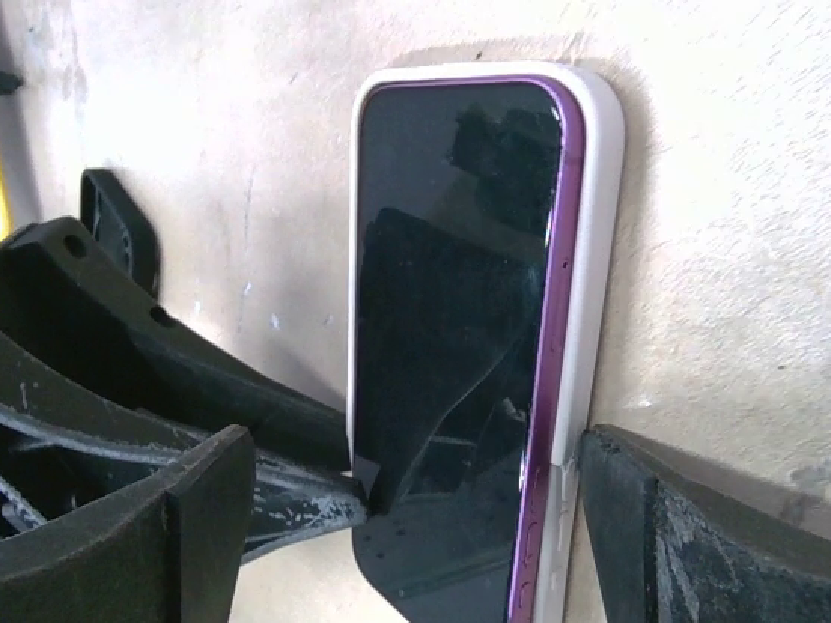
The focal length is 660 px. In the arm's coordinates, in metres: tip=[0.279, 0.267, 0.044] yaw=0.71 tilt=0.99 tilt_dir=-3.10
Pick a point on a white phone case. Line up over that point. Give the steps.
White phone case: pixel (593, 301)
Going straight down, the gripper lands at: (458, 422)
Offset right in the image ≈ 0.027 m
Offset up in the image ≈ 0.033 m
Image right, in the arm's axes = (cos(yaw), sin(yaw)) = (cos(0.71), sin(0.71)) = (0.758, 0.652)
Image up, in the arm's axes = (-sin(yaw), cos(yaw)) = (-0.652, 0.758)
Move = offset right · image right + offset up · image up = 0.027 · (0.758, 0.652) + 0.033 · (-0.652, 0.758) = (-0.001, 0.043) m
Goal = tip + move = (0.279, 0.267) + (-0.001, 0.043) = (0.278, 0.310) m
Length of the move = √((-0.001)² + 0.043²) = 0.043 m
Lined up to begin with (within 0.02 m)? 0.043 ≥ 0.02, so no
